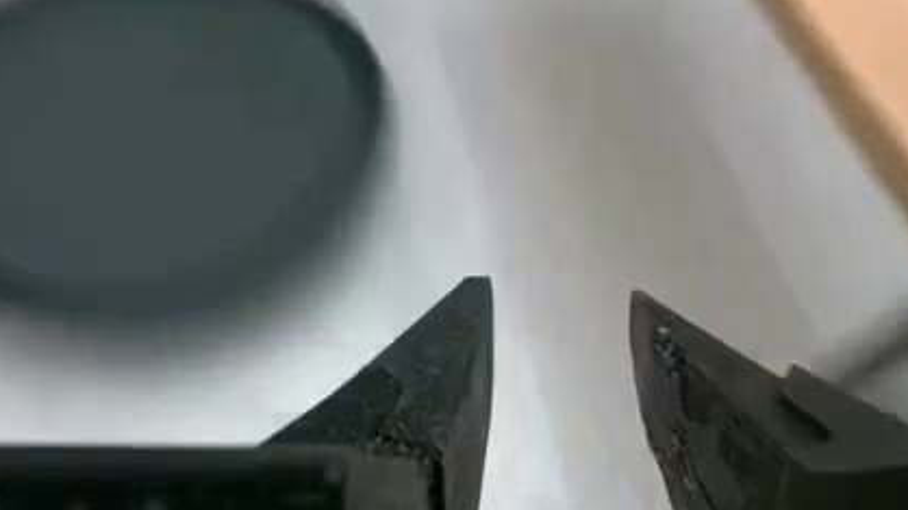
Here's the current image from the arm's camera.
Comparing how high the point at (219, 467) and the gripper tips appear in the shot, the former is lower.
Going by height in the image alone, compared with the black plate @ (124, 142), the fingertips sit lower.
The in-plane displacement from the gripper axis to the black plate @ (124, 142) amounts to 148 mm left and 24 mm down.
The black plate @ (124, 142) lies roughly 220 mm from the fingertips.
